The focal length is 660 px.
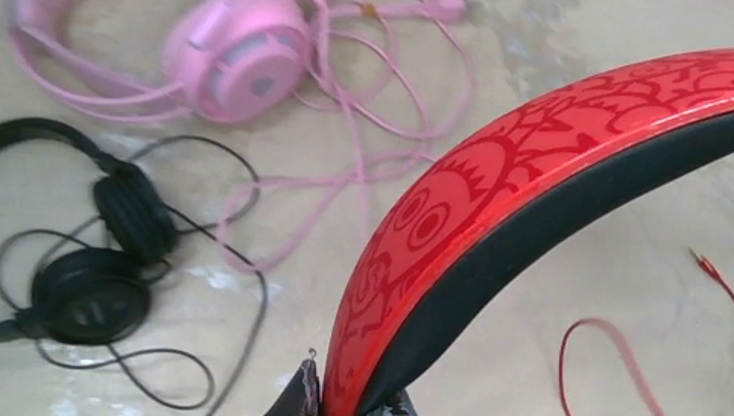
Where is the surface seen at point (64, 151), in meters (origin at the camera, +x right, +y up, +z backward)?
(-0.224, 0.041, -0.496)

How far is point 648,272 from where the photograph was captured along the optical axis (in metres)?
0.546

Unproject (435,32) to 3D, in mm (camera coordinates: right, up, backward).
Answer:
(59, 148, -568)

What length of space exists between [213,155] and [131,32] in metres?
0.116

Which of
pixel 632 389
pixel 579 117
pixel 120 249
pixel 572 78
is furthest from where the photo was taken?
pixel 572 78

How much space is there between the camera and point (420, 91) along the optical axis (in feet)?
1.815

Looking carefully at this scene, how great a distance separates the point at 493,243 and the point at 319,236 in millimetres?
419

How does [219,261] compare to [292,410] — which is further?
[219,261]

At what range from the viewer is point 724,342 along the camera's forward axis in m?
0.542

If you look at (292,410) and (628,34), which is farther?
(628,34)

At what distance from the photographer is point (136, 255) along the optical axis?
44.0cm

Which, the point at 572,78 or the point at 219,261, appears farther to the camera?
the point at 572,78

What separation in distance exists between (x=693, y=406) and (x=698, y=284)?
0.104 meters

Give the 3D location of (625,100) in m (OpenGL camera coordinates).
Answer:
(0.039, 0.016, -0.098)

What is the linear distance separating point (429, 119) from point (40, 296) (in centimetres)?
31.8

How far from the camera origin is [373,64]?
0.552 metres

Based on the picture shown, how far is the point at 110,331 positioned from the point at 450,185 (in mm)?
403

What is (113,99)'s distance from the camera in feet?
1.474

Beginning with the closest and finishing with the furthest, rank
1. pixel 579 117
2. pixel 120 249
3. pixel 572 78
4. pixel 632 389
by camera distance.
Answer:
pixel 579 117, pixel 120 249, pixel 632 389, pixel 572 78

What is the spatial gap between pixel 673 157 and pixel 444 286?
3.8cm

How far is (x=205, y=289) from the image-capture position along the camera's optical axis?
19.22 inches

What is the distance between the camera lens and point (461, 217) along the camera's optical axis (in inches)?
3.85

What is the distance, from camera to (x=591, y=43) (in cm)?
59.0
